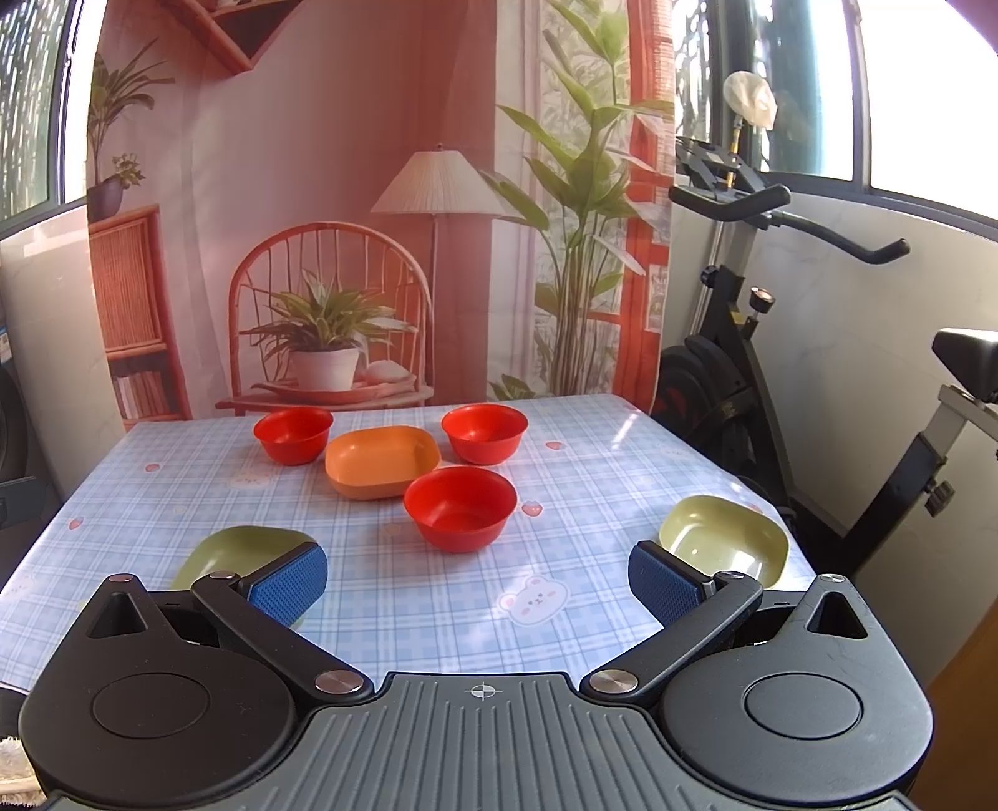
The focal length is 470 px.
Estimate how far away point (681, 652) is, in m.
0.061
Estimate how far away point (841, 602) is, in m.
0.068
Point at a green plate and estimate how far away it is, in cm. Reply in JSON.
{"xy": [712, 533], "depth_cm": 48.0}
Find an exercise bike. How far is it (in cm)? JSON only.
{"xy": [712, 398], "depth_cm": 93.9}
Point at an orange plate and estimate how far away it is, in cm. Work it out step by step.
Pixel: (372, 463)
Edges: (326, 470), (440, 454)
Size in pixels = sqrt((440 - 326)^2 + (470 - 454)^2) = 115 px
Real size: about 14.8 cm
Distance from the camera = focal length * real size / size in pixels = 470 * 14.8 / 115 = 60.5 cm
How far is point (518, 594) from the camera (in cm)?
41.9
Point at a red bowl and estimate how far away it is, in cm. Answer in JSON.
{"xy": [459, 508], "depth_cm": 52.1}
